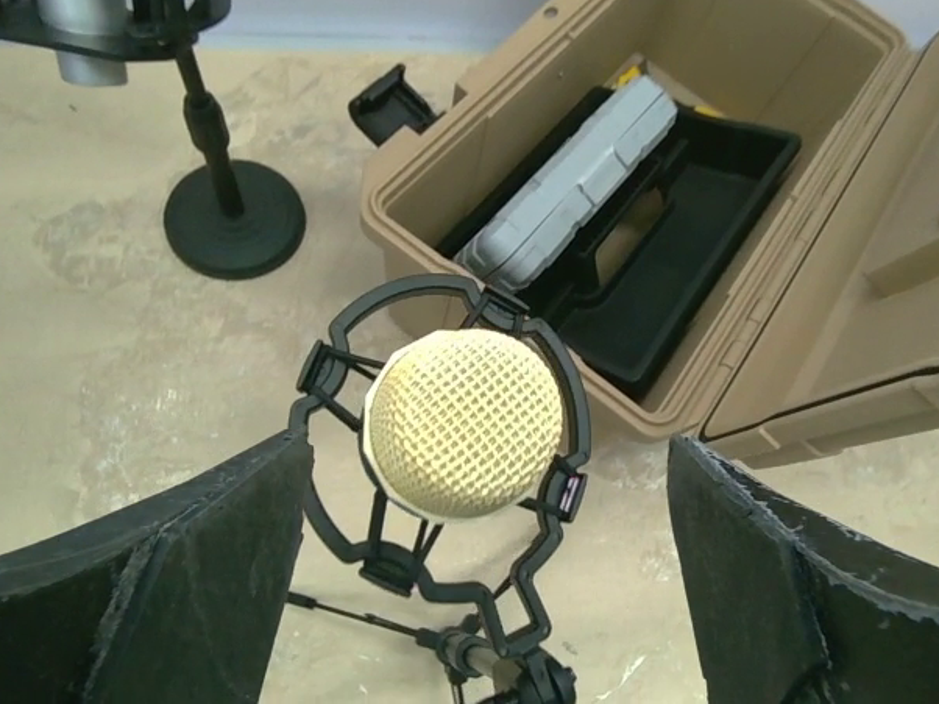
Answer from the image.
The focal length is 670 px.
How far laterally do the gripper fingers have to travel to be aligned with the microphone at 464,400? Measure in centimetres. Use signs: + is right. -0.6
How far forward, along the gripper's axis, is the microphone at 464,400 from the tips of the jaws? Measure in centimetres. 0.7
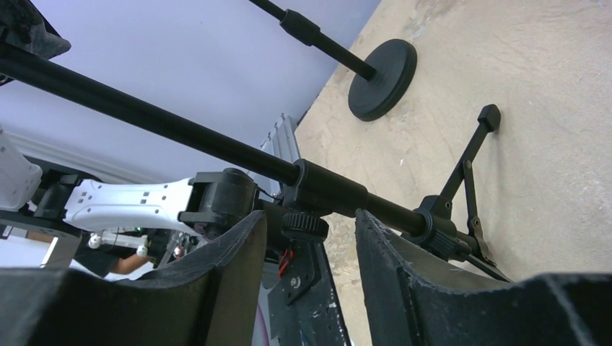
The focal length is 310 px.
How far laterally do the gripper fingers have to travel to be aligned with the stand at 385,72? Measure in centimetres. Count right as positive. +9.2
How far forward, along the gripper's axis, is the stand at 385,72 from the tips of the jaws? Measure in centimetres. 26.8
